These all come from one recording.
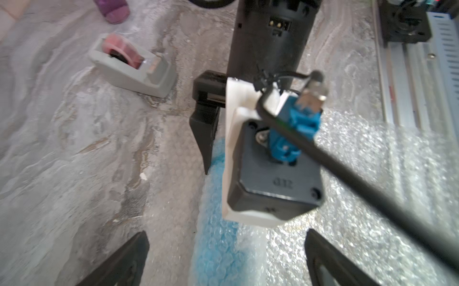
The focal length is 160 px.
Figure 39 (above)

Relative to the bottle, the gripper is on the right.
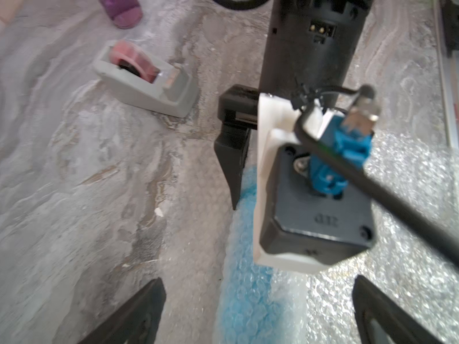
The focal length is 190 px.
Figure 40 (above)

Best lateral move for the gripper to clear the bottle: right.
